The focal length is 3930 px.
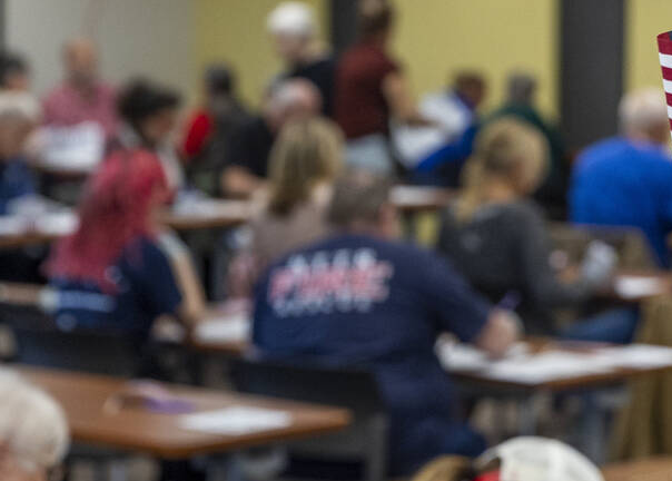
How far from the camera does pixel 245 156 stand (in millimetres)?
19063

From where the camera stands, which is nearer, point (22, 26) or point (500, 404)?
point (500, 404)

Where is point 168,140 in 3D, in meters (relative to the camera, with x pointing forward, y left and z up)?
(19.27, 0.82, 0.49)

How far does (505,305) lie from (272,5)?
15651 mm

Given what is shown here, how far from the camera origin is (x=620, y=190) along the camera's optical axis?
53.8ft

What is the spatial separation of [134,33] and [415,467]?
18435mm

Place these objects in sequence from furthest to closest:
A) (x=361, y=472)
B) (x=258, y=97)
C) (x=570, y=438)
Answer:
(x=258, y=97)
(x=570, y=438)
(x=361, y=472)

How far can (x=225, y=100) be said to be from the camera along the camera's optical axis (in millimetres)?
24912

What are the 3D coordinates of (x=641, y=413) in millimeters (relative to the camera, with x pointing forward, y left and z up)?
(11685, -906, -513)

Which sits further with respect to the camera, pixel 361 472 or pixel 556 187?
pixel 556 187

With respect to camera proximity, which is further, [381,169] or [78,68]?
[78,68]

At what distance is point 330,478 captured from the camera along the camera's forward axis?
1056 centimetres

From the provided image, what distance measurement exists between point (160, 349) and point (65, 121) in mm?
13038

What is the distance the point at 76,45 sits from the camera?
2533cm

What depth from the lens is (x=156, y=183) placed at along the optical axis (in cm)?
1209

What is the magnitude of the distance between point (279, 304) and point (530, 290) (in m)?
2.76

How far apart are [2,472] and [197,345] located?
665 cm

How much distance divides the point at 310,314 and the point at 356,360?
205 mm

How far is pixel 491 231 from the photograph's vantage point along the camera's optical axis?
43.8 feet

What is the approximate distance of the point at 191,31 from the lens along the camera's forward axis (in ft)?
97.9

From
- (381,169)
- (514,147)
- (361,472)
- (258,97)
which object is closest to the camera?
(361,472)

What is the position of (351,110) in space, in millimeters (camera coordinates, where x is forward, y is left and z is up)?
(20861, -80, 687)

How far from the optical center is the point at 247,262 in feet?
45.4
